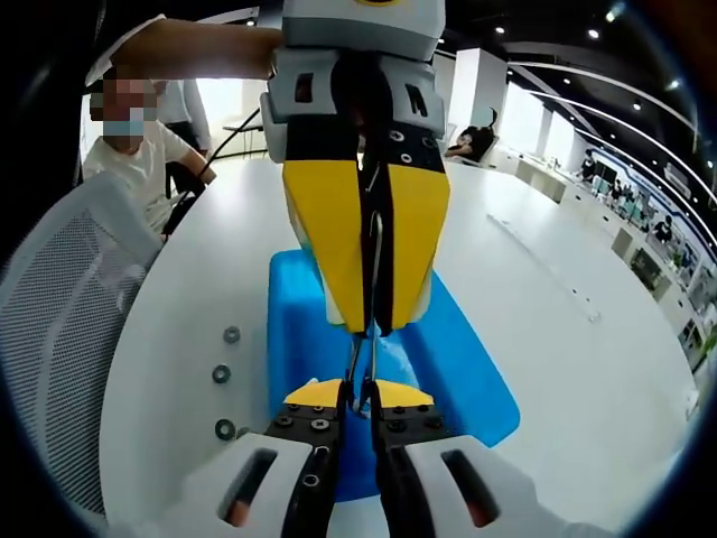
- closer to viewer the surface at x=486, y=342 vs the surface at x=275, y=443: the surface at x=275, y=443
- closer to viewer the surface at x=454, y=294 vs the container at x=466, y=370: the container at x=466, y=370
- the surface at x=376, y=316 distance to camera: 6.7 cm
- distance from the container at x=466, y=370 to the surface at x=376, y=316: 10.0 cm
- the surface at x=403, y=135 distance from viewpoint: 7.1 cm
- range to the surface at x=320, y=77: 7.1 cm
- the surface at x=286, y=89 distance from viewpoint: 6.6 cm
